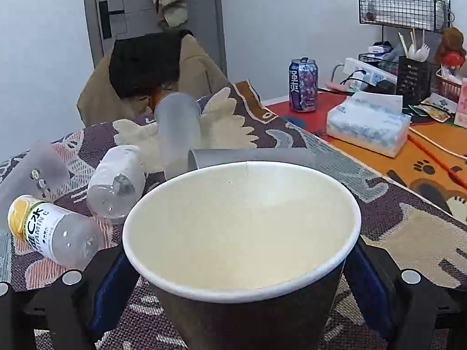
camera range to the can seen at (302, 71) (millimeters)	562
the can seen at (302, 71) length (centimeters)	11.9
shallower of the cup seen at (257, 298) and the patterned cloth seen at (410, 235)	cup
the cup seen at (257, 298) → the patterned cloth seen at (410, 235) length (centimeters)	28.3
